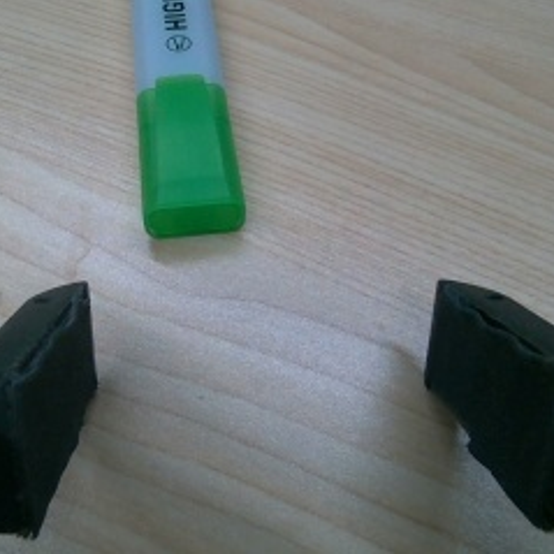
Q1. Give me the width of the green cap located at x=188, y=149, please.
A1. 0.9 inches

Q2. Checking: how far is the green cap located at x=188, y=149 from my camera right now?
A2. 4.8 inches

